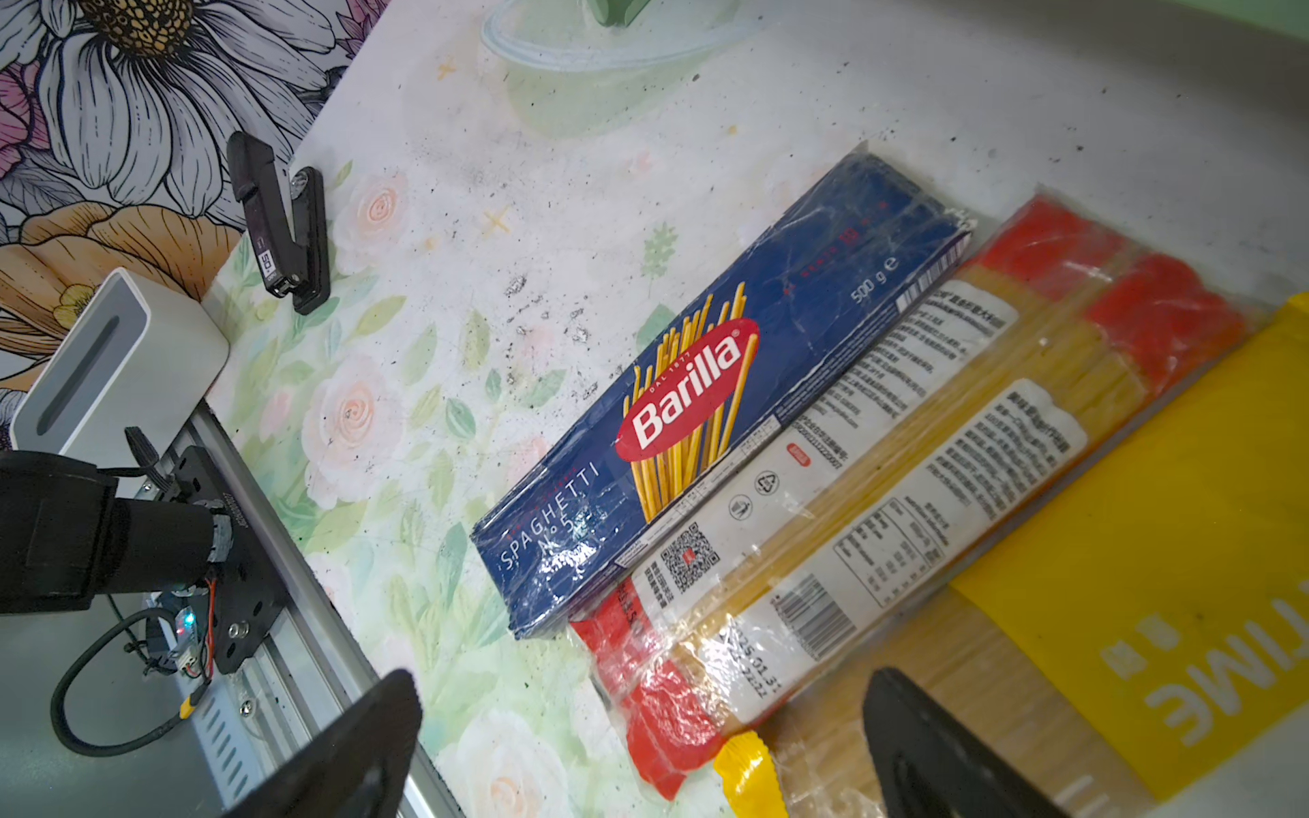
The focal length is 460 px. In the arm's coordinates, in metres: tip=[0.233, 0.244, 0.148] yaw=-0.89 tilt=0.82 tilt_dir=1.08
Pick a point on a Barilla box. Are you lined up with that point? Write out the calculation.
Barilla box: at (680, 427)
Where the gripper would land if it went straight down: (736, 631)
Error right in the picture ≈ -0.019 m
Error up in the picture ≈ 0.081 m
Picture right, in the arm's axes = (cos(yaw), sin(yaw)) = (cos(-0.89), sin(-0.89)) = (0.629, -0.777)
Picture up, in the arm's axes = (-sin(yaw), cos(yaw)) = (0.777, 0.629)
Move = error right × picture right + error up × picture up = -0.019 × (0.629, -0.777) + 0.081 × (0.777, 0.629) = (0.051, 0.066) m
Target = tip + move = (0.233, 0.244) + (0.051, 0.066) = (0.284, 0.310) m
Length of the move = √(0.051² + 0.066²) = 0.083 m
Lined up (within 0.02 m)? 0.083 ≥ 0.02, so no
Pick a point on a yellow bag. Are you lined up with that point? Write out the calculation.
Yellow bag: at (1170, 553)
Where the gripper would land if it went straight down: (736, 631)
Error right in the picture ≈ 0.142 m
Error up in the picture ≈ 0.027 m
Picture right, in the arm's axes = (cos(yaw), sin(yaw)) = (cos(-0.89), sin(-0.89)) = (0.629, -0.777)
Picture up, in the arm's axes = (-sin(yaw), cos(yaw)) = (0.777, 0.629)
Move = error right × picture right + error up × picture up = 0.142 × (0.629, -0.777) + 0.027 × (0.777, 0.629) = (0.110, -0.093) m
Target = tip + move = (0.233, 0.244) + (0.110, -0.093) = (0.343, 0.151) m
Length of the move = √(0.110² + (-0.093)²) = 0.144 m
Lined up (within 0.02 m)? 0.144 ≥ 0.02, so no
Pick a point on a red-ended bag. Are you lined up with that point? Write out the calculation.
Red-ended bag: at (921, 452)
Where the gripper would land if it went straight down: (736, 631)
Error right in the picture ≈ 0.076 m
Error up in the picture ≈ 0.063 m
Picture right, in the arm's axes = (cos(yaw), sin(yaw)) = (cos(-0.89), sin(-0.89)) = (0.629, -0.777)
Picture up, in the arm's axes = (-sin(yaw), cos(yaw)) = (0.777, 0.629)
Move = error right × picture right + error up × picture up = 0.076 × (0.629, -0.777) + 0.063 × (0.777, 0.629) = (0.097, -0.019) m
Target = tip + move = (0.233, 0.244) + (0.097, -0.019) = (0.330, 0.225) m
Length of the move = √(0.097² + (-0.019)²) = 0.099 m
Lined up (within 0.02 m)? 0.099 ≥ 0.02, so no
